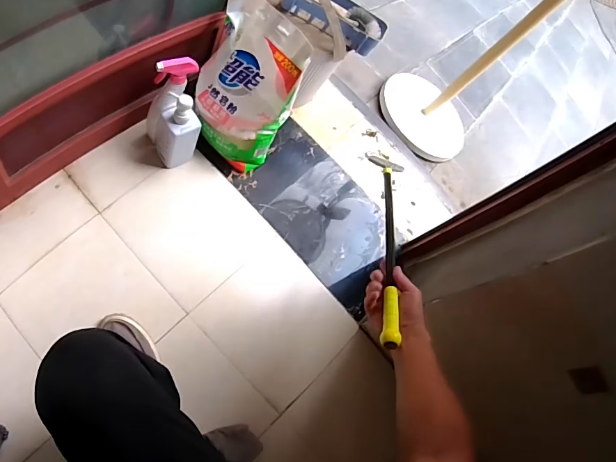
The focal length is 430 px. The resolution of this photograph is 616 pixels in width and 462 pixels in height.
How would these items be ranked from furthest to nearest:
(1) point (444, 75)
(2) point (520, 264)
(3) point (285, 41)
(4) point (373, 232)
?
(1) point (444, 75) > (4) point (373, 232) > (3) point (285, 41) > (2) point (520, 264)

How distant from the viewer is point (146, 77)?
0.788 m

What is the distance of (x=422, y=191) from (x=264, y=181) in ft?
1.634

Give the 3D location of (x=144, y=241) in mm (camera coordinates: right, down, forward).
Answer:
(-351, 19, 877)

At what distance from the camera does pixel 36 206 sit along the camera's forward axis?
808mm

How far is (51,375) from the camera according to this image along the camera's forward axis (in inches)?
12.94

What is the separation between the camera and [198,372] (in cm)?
82.2

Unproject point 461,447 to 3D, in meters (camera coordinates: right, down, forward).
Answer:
(0.187, 0.241, 0.427)

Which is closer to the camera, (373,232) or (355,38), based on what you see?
(355,38)

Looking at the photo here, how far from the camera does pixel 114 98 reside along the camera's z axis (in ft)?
2.555

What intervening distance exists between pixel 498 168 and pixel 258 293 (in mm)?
1146

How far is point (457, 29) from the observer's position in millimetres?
1849

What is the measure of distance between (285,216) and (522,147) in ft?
4.142

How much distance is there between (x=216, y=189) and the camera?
3.287 feet

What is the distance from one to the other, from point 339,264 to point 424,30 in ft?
4.068

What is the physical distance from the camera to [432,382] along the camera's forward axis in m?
0.523

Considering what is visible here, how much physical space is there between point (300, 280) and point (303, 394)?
26.5cm

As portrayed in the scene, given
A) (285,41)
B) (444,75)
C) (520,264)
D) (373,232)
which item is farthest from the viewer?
(444,75)

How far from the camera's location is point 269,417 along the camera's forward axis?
85.1 cm

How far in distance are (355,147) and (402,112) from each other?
26.1 cm

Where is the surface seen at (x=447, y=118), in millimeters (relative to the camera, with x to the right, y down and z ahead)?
(508, -411, 1446)

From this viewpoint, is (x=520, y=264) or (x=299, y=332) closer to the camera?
(x=520, y=264)
